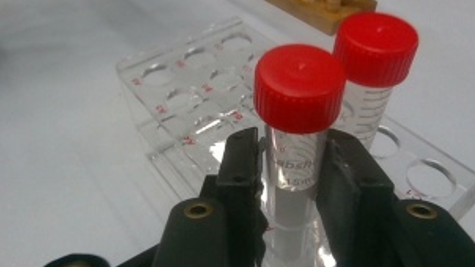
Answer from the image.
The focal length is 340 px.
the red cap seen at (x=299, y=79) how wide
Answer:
16 mm
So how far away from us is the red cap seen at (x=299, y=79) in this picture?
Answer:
62 mm
